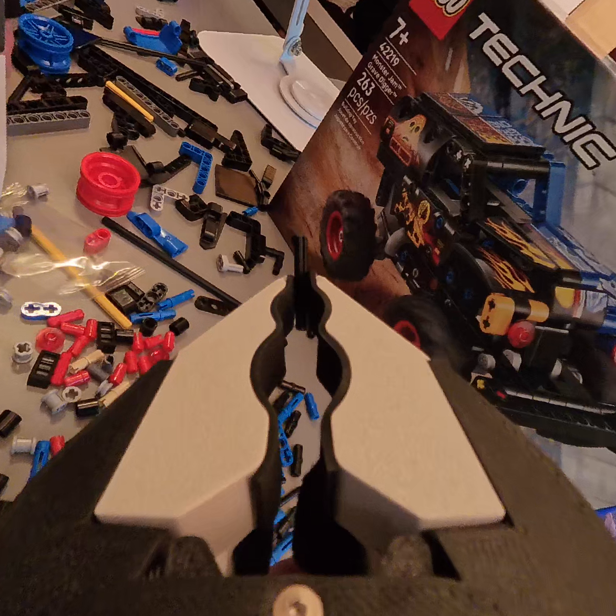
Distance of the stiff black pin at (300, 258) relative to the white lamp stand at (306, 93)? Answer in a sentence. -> Between the white lamp stand at (306, 93) and the stiff black pin at (300, 258), the distance is 37.1cm.
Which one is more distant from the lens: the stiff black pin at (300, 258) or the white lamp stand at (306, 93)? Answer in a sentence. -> When the stiff black pin at (300, 258) and the white lamp stand at (306, 93) are compared by camera distance, the farther is the white lamp stand.
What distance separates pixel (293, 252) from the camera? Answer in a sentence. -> The image puts pixel (293, 252) at a depth of 31.5cm.
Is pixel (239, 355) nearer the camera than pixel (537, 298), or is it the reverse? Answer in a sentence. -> From the camera's viewpoint, the closer of pixel (239, 355) and pixel (537, 298) is pixel (239, 355).
